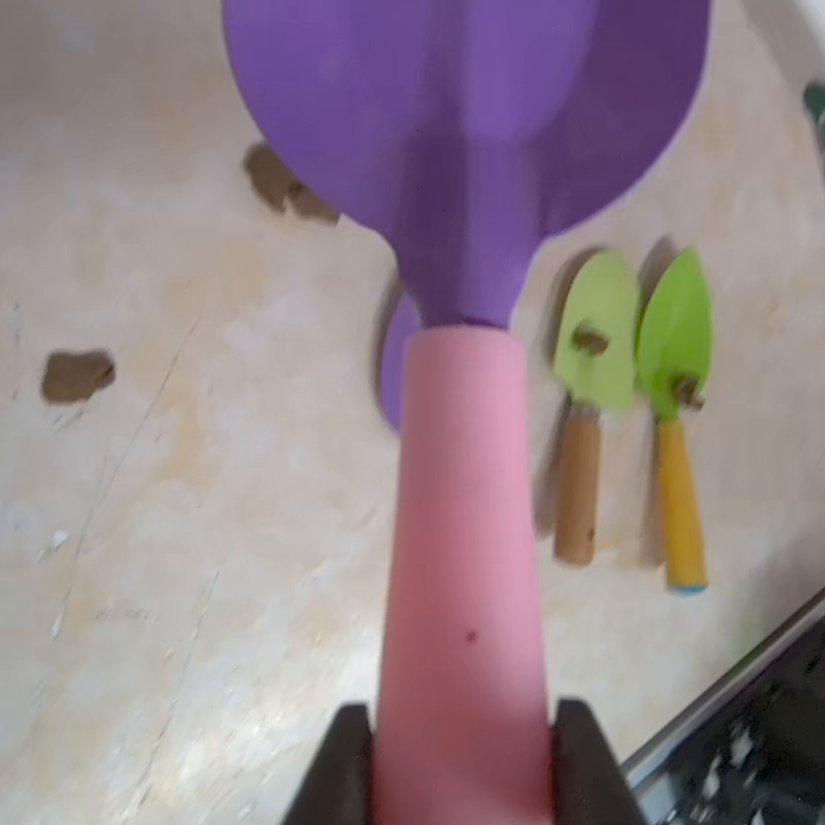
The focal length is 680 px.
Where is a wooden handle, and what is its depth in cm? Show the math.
Position in the image: (583, 420)
Endpoints: (574, 564), (580, 404)
Size in the image = √((580 - 574)² + (564 - 404)²) = 160 px
Real size ≈ 8.7 cm
Distance from the camera = focal length × real size / size in the image = 680 × 8.7 / 160 = 37.0 cm
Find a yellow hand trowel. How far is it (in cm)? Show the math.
Position in the image: (603, 295)
Endpoints: (582, 564), (600, 251)
Size in the image = √((600 - 582)² + (564 - 251)²) = 314 px
Real size ≈ 18.3 cm
Distance from the camera = focal length × real size / size in the image = 680 × 18.3 / 314 = 39.6 cm
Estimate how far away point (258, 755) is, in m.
0.31
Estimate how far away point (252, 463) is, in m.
0.32
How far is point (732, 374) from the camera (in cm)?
50.7
